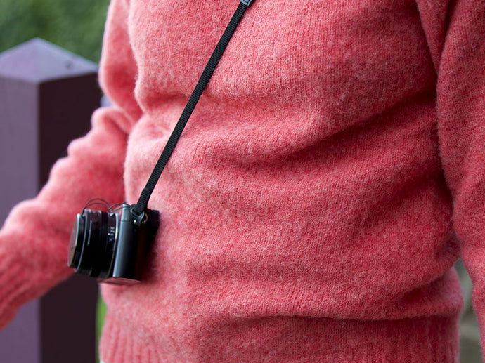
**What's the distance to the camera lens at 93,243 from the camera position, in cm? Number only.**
137.3

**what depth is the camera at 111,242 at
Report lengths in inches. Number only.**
54.0

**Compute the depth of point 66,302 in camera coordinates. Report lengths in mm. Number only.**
1792

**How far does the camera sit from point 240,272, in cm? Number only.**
128.7

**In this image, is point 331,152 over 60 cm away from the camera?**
yes

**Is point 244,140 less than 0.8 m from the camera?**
no

